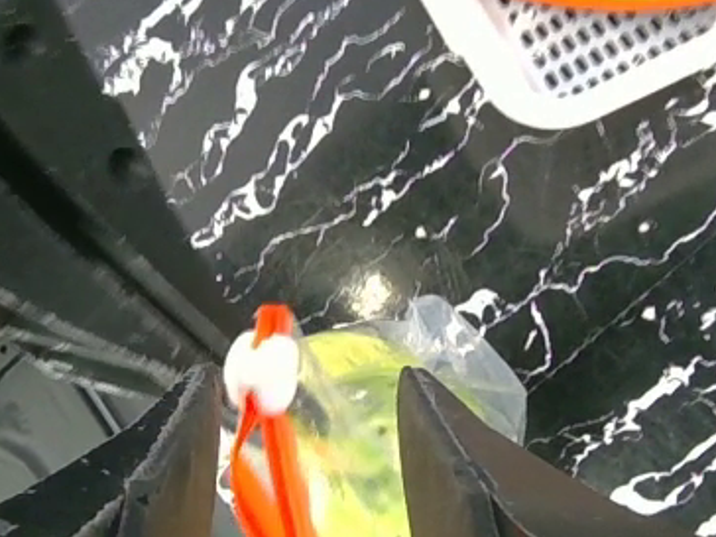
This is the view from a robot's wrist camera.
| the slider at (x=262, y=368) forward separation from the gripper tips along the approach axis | 0.010 m |
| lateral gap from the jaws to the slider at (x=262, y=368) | left 0.010 m |
